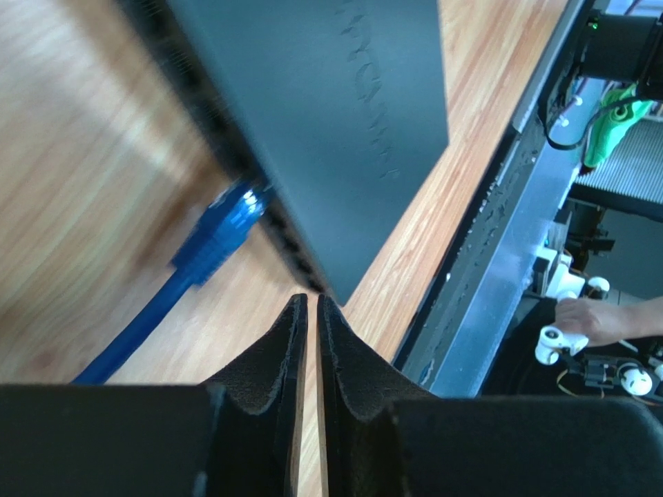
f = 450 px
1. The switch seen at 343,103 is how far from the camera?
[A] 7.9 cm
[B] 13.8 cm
[B] 13.8 cm
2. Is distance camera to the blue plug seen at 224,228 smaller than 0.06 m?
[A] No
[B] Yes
[A] No
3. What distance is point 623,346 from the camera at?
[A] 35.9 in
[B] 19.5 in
[A] 35.9 in
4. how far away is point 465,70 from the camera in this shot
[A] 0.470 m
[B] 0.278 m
[B] 0.278 m
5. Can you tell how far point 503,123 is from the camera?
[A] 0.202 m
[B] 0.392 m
[B] 0.392 m
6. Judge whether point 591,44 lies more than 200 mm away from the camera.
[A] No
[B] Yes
[B] Yes
